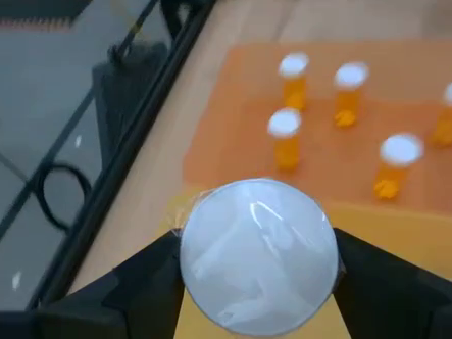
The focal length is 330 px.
From this photo, how wide is the white cap at (402, 147)? Tell me briefly.
About 3.0 centimetres across.

If I'm looking through this camera, how far away is the white cap at (402, 147)? Answer in a sentence.
The white cap at (402, 147) sits about 24.6 centimetres away.

